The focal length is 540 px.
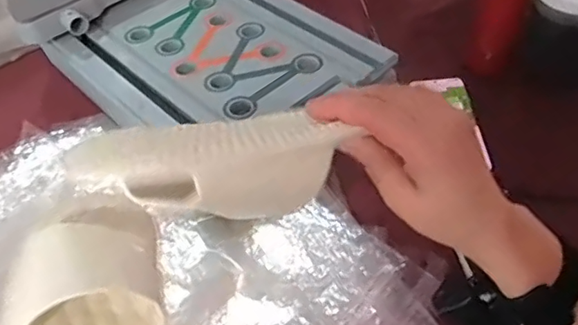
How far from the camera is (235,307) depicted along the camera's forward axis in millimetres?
515

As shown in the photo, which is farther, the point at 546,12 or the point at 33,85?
the point at 33,85

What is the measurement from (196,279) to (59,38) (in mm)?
422

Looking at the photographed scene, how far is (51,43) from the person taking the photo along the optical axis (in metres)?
0.756

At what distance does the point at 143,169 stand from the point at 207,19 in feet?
1.568

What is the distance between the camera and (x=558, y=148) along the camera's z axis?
2.503 feet

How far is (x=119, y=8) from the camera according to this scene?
797 mm

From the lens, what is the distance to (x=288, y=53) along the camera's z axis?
2.304 feet

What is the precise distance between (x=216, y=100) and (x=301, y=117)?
336mm

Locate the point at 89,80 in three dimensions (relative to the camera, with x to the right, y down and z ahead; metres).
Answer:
(-0.256, -0.106, 0.704)

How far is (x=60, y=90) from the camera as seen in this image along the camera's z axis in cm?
81.0

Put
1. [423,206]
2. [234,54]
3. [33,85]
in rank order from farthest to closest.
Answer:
[33,85]
[234,54]
[423,206]

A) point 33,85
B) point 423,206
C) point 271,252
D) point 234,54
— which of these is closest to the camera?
point 423,206

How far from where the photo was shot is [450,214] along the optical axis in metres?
0.337

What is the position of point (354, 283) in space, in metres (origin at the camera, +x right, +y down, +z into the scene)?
(0.059, 0.108, 0.496)

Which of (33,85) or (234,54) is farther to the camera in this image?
(33,85)

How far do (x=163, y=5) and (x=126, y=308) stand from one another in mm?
507

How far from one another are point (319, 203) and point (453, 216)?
27.6cm

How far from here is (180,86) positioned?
67.7 centimetres

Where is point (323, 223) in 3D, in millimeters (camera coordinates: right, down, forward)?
(36, 62, 562)

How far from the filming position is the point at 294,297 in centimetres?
50.3

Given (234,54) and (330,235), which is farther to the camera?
(234,54)

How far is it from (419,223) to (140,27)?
56.6cm
